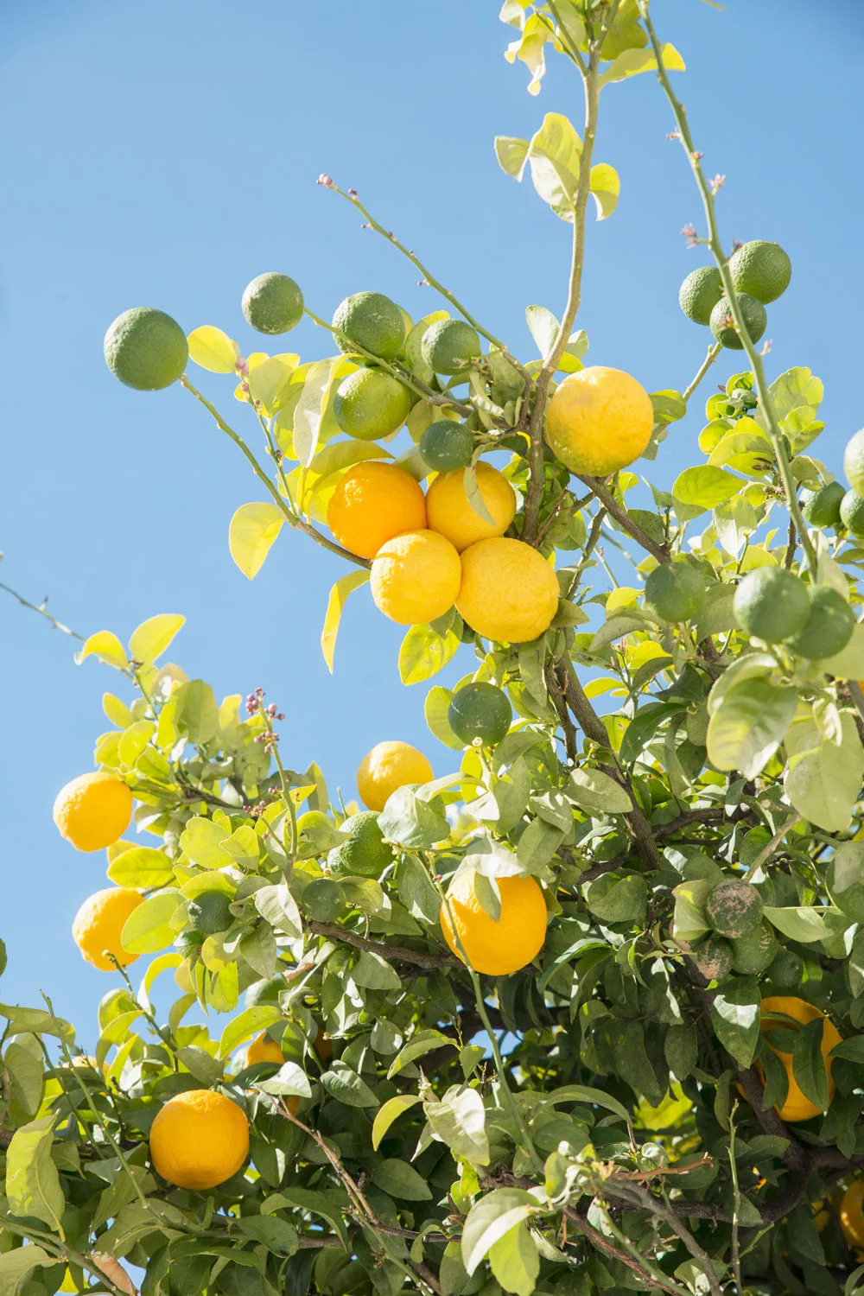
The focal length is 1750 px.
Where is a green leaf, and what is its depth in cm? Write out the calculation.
Pixel: (337, 611)
Endpoints: (328, 669), (352, 572)
Span in pixels = √((352 - 328)² + (669 - 572)²) = 100 px
Physical span ≈ 6.9 cm
Depth = focal length · physical span / span in pixels = 1750 · 6.9 / 100 = 120.8 cm
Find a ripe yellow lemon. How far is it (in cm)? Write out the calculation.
Pixel: (599, 422)
Endpoints: (568, 466), (630, 376)
Span in pixels = √((630 - 568)² + (466 - 376)²) = 109 px
Physical span ≈ 6.8 cm
Depth = focal length · physical span / span in pixels = 1750 · 6.8 / 109 = 109.2 cm
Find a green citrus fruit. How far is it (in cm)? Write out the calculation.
Pixel: (147, 349)
Endpoints: (117, 316), (175, 381)
Span in pixels = √((175 - 117)² + (381 - 316)²) = 87 px
Physical span ≈ 5.5 cm
Depth = focal length · physical span / span in pixels = 1750 · 5.5 / 87 = 110.6 cm
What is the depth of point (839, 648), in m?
0.95
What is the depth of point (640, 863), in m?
1.29
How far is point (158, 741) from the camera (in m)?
1.52
